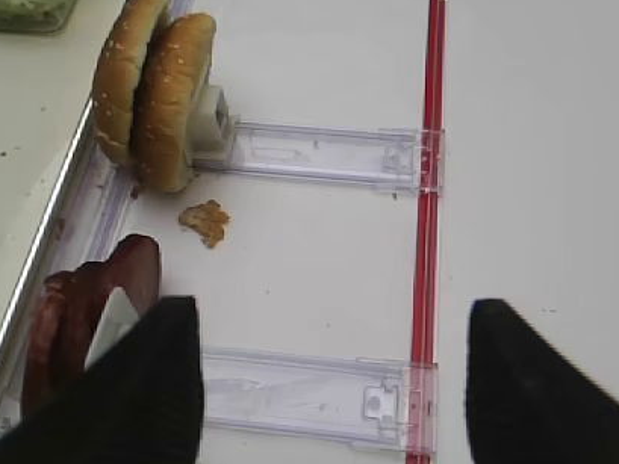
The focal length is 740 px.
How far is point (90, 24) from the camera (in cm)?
45.9
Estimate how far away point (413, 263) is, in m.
0.365
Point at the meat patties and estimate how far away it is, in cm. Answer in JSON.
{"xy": [90, 309], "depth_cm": 29.6}
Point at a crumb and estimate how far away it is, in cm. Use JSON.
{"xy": [208, 219], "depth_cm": 38.0}
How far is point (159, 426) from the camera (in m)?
0.096
